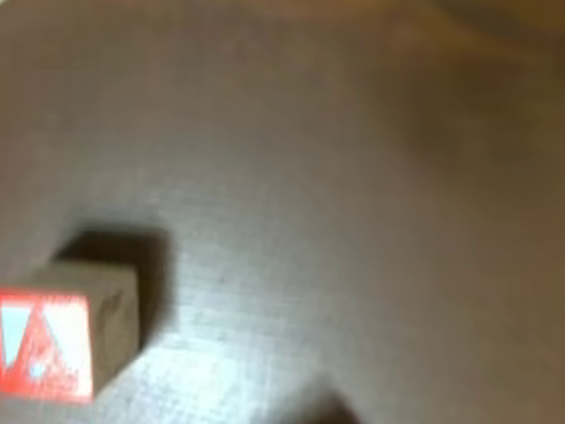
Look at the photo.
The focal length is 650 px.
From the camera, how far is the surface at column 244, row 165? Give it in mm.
~187 millimeters.
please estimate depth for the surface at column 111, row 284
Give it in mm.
~189 millimeters.
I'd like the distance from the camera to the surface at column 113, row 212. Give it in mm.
~198 millimeters.
